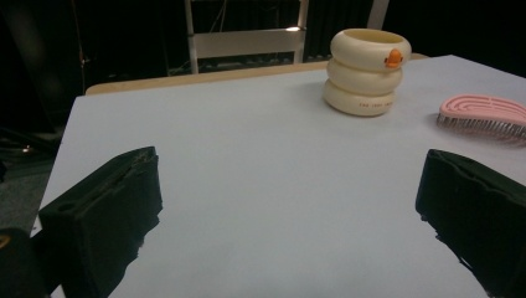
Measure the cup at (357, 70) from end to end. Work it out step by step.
Real size ≈ 9.7 cm
Edges: (328, 66), (401, 78)
Apparent size = √((401 - 328)² + (78 - 66)²) = 74 px
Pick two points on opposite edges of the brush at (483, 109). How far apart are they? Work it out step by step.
Real size ≈ 5.3 cm
Edges: (480, 133), (486, 95)
Apparent size = √((486 - 480)² + (133 - 95)²) = 38 px
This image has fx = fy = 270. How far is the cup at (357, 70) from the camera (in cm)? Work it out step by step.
Distance = focal length · real size / apparent size = 270 · 9.7 / 74 = 35.4 cm
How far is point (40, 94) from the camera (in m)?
1.199
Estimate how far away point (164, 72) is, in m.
1.652
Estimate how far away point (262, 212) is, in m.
0.233
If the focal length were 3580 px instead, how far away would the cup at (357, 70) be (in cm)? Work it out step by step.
Distance = focal length · real size / apparent size = 3580 · 9.7 / 74 = 469.3 cm
